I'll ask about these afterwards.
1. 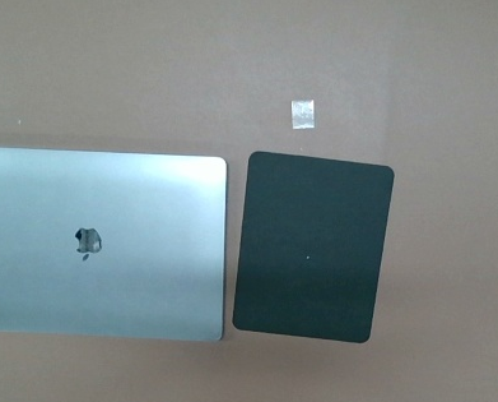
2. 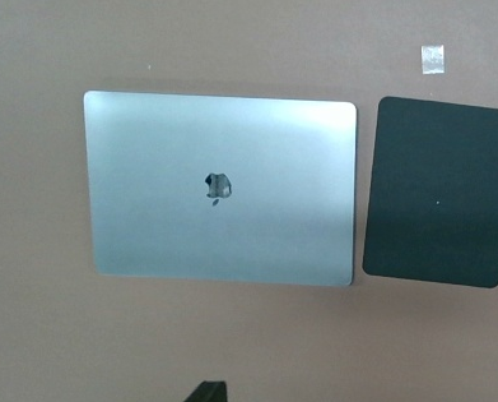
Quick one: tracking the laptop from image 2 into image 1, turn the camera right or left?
left
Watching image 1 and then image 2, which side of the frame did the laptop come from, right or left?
left
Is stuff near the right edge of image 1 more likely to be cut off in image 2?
yes
